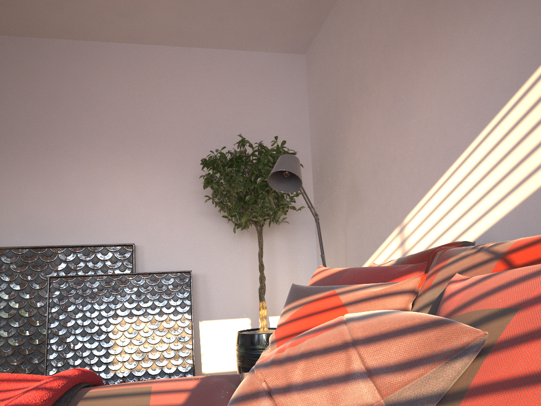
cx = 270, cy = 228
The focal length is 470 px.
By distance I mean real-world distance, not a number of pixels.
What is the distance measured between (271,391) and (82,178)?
10.4ft

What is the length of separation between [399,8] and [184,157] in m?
2.03

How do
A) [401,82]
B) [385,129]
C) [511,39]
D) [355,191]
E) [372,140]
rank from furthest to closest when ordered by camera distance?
[355,191], [372,140], [385,129], [401,82], [511,39]

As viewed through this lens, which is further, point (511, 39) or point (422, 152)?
point (422, 152)

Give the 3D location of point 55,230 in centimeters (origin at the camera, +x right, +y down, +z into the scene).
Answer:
(-165, 2, 358)

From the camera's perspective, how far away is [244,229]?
3.68m

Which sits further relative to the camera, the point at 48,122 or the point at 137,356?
the point at 48,122

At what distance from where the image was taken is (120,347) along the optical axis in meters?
3.37

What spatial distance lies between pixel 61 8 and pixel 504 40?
2989 millimetres

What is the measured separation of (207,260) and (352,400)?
298 centimetres

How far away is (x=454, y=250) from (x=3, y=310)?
3.11m

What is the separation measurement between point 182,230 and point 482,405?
3.23 m

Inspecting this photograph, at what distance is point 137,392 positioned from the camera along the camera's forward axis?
156 centimetres

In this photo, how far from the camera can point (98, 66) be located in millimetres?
3800

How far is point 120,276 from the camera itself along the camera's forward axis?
349cm

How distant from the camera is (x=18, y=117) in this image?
3.62 metres

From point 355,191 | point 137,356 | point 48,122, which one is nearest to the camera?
point 355,191

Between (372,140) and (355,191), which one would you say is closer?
(372,140)

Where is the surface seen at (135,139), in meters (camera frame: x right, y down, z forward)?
(-1.09, -0.72, 3.79)

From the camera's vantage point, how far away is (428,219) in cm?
228

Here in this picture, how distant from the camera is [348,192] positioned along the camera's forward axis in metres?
3.28

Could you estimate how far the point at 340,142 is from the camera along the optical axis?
3409 millimetres

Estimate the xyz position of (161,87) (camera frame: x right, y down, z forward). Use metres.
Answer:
(-0.91, -1.17, 3.89)
